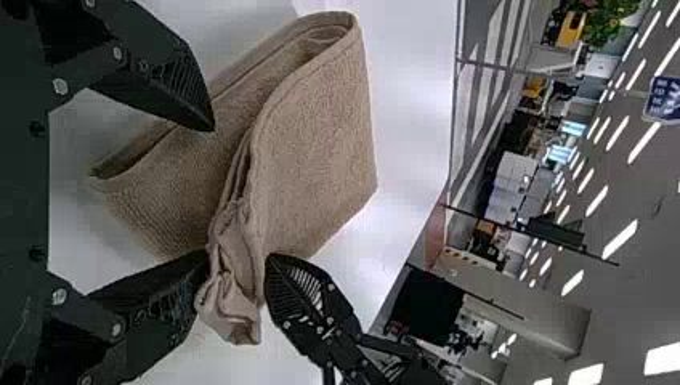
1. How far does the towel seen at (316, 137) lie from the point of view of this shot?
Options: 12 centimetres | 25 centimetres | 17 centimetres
25 centimetres
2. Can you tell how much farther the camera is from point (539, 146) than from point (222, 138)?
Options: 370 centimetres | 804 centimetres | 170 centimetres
804 centimetres
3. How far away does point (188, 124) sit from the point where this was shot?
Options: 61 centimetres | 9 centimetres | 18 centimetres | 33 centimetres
18 centimetres
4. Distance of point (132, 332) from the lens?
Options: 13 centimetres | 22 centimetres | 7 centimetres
13 centimetres
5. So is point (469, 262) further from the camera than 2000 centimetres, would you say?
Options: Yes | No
No
